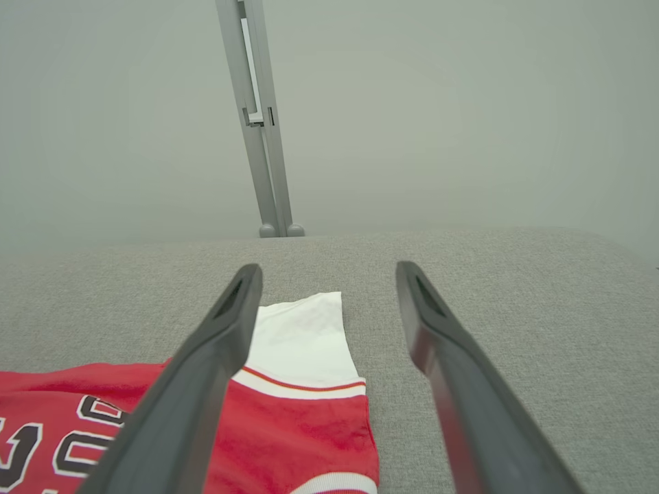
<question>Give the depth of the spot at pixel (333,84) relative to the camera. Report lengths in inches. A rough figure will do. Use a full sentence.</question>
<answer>The camera sees the spot at pixel (333,84) at a depth of 25 inches.</answer>
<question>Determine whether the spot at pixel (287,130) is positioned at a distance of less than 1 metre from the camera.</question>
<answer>yes</answer>
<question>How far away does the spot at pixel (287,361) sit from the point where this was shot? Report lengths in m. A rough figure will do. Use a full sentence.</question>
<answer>Relative to the camera, the spot at pixel (287,361) sits at a depth of 0.28 metres.</answer>
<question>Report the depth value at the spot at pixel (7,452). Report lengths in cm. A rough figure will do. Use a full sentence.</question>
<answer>The range from the camera to the spot at pixel (7,452) is 19 centimetres.</answer>
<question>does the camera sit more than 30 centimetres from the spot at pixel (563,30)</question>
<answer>yes</answer>
